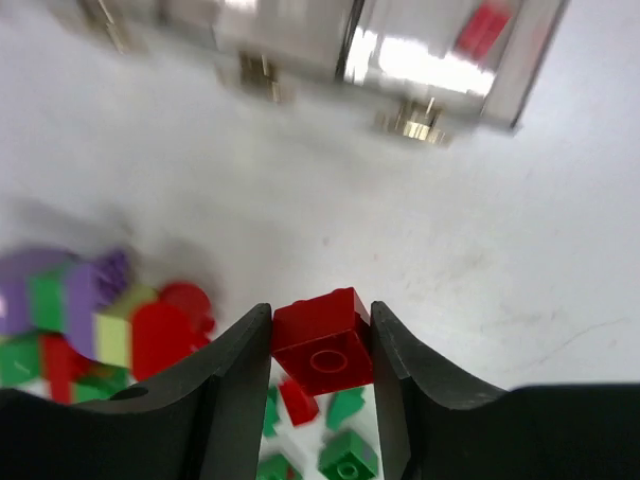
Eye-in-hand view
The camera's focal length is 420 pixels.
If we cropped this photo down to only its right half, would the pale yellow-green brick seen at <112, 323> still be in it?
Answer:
no
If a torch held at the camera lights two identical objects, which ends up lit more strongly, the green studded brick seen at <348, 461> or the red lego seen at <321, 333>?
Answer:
the red lego
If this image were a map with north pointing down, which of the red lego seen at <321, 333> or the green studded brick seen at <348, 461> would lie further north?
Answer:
the green studded brick
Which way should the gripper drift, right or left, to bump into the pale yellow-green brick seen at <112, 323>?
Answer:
left
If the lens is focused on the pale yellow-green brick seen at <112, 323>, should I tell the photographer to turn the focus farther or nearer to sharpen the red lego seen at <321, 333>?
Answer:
nearer
